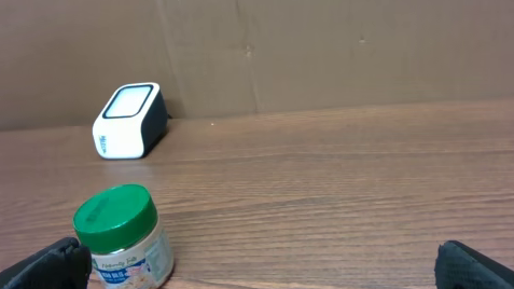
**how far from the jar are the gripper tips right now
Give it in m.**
0.224m.

